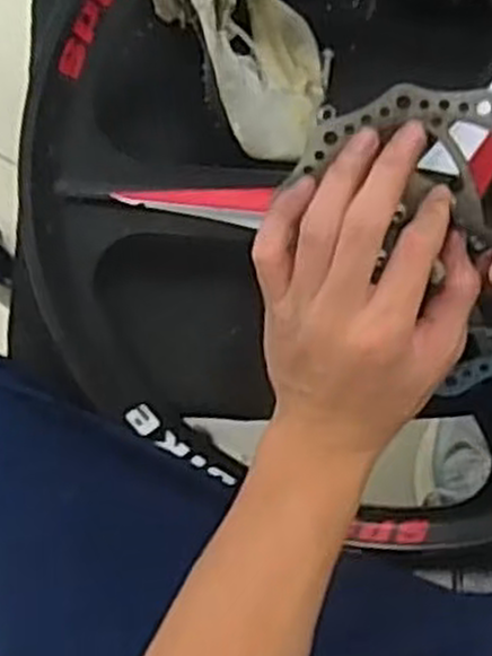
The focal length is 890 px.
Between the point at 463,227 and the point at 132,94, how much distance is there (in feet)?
0.845

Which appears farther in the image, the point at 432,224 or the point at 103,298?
the point at 103,298

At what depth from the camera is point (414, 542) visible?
53.3 centimetres

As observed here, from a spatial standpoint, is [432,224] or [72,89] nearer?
[432,224]

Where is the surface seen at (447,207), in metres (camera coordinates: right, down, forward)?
(0.091, -0.054, 0.392)

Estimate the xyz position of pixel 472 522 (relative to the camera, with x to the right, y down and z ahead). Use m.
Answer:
(0.138, 0.118, 0.534)

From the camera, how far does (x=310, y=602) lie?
1.250 ft

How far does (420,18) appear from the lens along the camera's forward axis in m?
0.537

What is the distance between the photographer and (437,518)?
0.537 m

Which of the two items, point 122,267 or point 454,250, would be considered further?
point 122,267

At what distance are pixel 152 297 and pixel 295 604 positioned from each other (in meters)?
0.214

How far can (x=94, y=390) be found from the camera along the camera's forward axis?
0.514 meters

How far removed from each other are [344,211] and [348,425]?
3.90 inches

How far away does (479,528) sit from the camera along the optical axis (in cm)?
53.3

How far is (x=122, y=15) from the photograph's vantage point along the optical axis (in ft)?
1.783

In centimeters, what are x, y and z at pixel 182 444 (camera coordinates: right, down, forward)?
(-3.6, 6.8, 53.3)

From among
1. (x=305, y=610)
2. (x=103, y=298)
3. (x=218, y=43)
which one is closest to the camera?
(x=305, y=610)

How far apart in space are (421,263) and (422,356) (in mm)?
51

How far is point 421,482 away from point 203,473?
16.31 inches

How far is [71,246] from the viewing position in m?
0.500

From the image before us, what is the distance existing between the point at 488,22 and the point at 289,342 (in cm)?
26.4

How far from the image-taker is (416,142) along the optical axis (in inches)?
14.73

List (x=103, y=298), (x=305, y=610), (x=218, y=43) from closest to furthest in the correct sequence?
1. (x=305, y=610)
2. (x=218, y=43)
3. (x=103, y=298)
